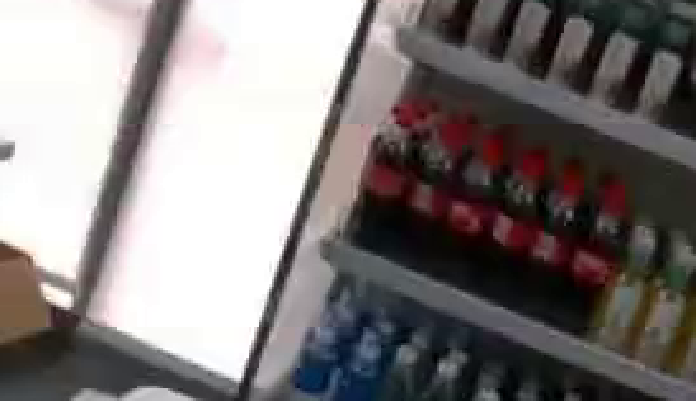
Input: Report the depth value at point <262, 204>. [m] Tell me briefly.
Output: 2.09 m from the camera.
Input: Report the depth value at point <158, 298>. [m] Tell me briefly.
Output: 2.20 m from the camera.
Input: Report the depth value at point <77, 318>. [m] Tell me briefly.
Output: 2.24 m from the camera.
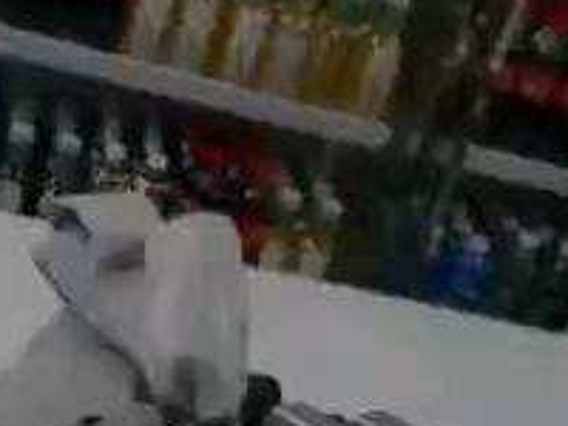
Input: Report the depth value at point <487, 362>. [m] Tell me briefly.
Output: 0.67 m from the camera.
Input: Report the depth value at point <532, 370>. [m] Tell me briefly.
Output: 0.69 m from the camera.
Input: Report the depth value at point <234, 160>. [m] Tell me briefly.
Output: 1.50 m from the camera.
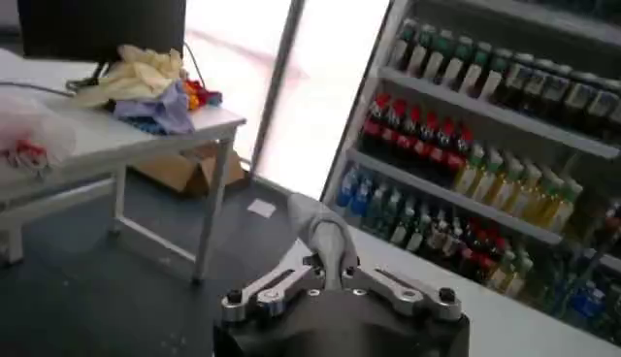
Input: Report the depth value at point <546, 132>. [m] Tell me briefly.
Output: 1.14 m from the camera.
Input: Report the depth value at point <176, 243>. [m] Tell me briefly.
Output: 1.59 m from the camera.
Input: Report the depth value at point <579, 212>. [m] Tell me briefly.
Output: 1.18 m from the camera.
